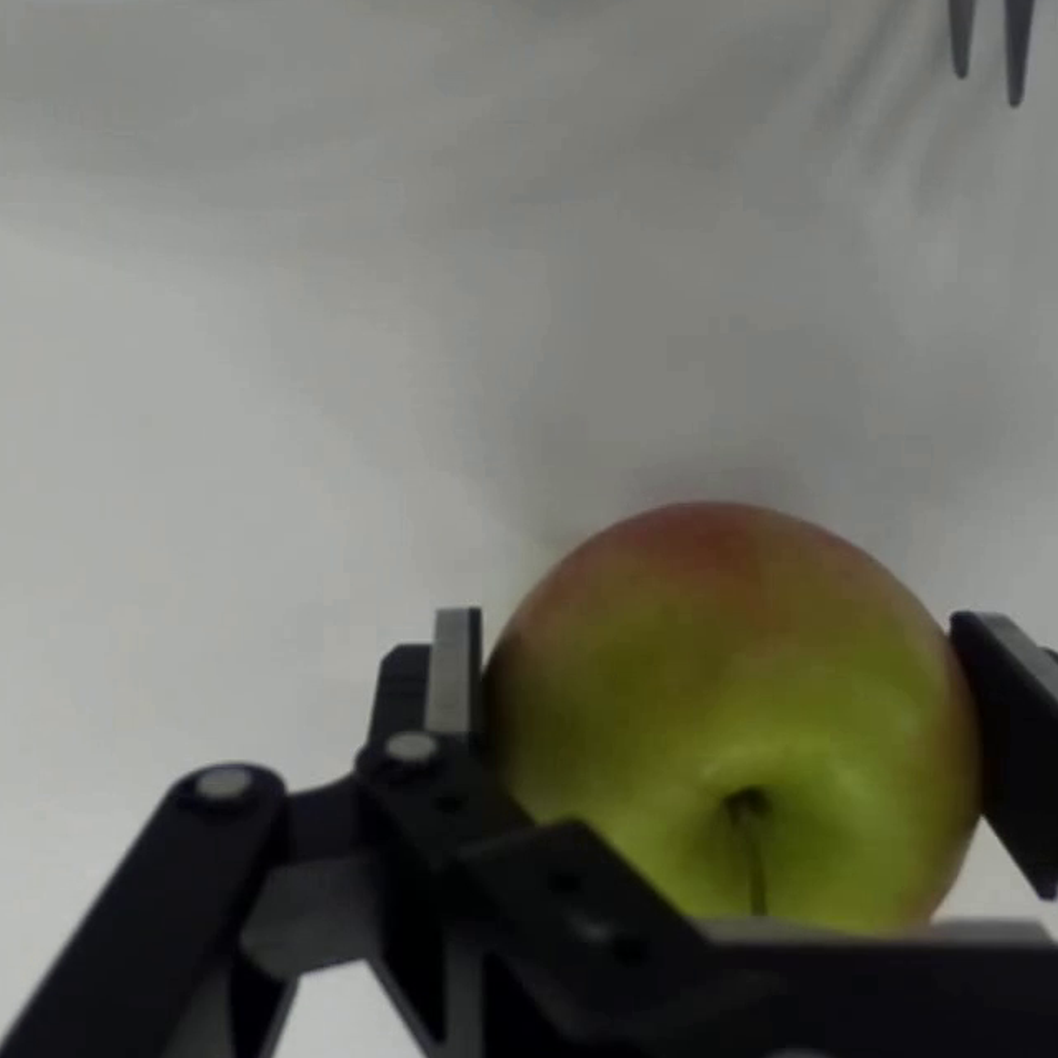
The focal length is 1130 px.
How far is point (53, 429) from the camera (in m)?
0.184
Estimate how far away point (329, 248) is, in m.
0.176
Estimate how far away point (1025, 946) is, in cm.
8.9
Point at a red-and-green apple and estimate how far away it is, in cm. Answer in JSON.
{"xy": [715, 664], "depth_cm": 13.7}
